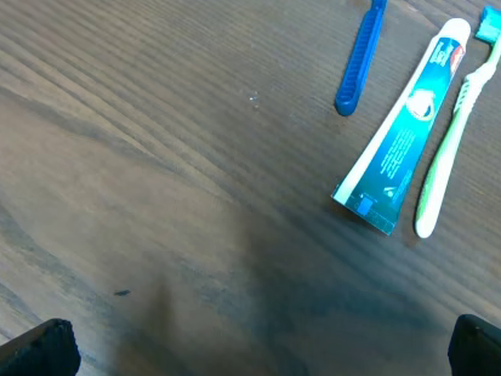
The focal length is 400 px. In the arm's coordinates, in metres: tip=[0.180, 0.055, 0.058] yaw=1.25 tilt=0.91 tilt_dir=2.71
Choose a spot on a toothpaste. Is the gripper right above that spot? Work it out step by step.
Toothpaste: pixel (370, 192)
Where the gripper would land: (225, 357)
Offset right in the picture ≈ 0.065 m
Offset up in the picture ≈ 0.074 m
Picture right, in the arm's axes = (cos(yaw), sin(yaw)) = (cos(1.25), sin(1.25)) = (0.315, 0.949)
Picture up, in the arm's axes = (-sin(yaw), cos(yaw)) = (-0.949, 0.315)
Move = offset right * picture right + offset up * picture up = 0.065 * (0.315, 0.949) + 0.074 * (-0.949, 0.315) = (-0.050, 0.085) m
Target = tip + move = (0.180, 0.055) + (-0.050, 0.085) = (0.130, 0.140) m
Distance to move = sqrt((-0.050)^2 + 0.085^2) = 0.099 m
Lined up (within 0.02 m)? 0.099 >= 0.02, so no
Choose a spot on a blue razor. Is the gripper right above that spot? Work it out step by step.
Blue razor: pixel (357, 69)
Where the gripper would land: (225, 357)
Offset right in the picture ≈ 0.069 m
Offset up in the picture ≈ 0.155 m
Picture right, in the arm's axes = (cos(yaw), sin(yaw)) = (cos(1.25), sin(1.25)) = (0.315, 0.949)
Picture up, in the arm's axes = (-sin(yaw), cos(yaw)) = (-0.949, 0.315)
Move = offset right * picture right + offset up * picture up = 0.069 * (0.315, 0.949) + 0.155 * (-0.949, 0.315) = (-0.125, 0.114) m
Target = tip + move = (0.180, 0.055) + (-0.125, 0.114) = (0.055, 0.169) m
Distance to move = sqrt((-0.125)^2 + 0.114^2) = 0.169 m
Lined up (within 0.02 m)? 0.169 >= 0.02, so no
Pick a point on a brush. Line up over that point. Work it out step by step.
Brush: pixel (495, 27)
Where the gripper would land: (225, 357)
Offset right in the picture ≈ 0.165 m
Offset up in the picture ≈ 0.200 m
Picture right, in the arm's axes = (cos(yaw), sin(yaw)) = (cos(1.25), sin(1.25)) = (0.315, 0.949)
Picture up, in the arm's axes = (-sin(yaw), cos(yaw)) = (-0.949, 0.315)
Move = offset right * picture right + offset up * picture up = 0.165 * (0.315, 0.949) + 0.200 * (-0.949, 0.315) = (-0.138, 0.220) m
Target = tip + move = (0.180, 0.055) + (-0.138, 0.220) = (0.042, 0.275) m
Distance to move = sqrt((-0.138)^2 + 0.220^2) = 0.260 m
Lined up already (within 0.02 m)? 0.260 >= 0.02, so no
